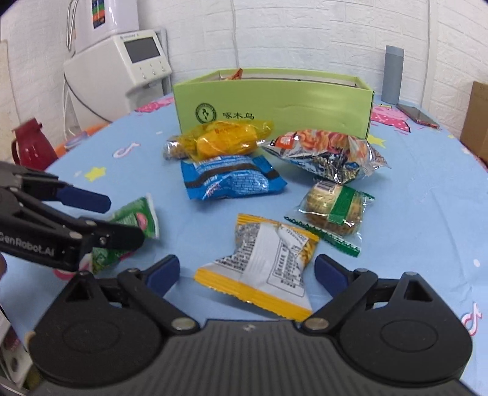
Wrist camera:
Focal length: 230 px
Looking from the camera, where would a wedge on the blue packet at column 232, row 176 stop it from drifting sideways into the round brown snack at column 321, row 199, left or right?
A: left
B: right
B: right
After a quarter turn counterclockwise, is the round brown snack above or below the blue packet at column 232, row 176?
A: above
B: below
A: above
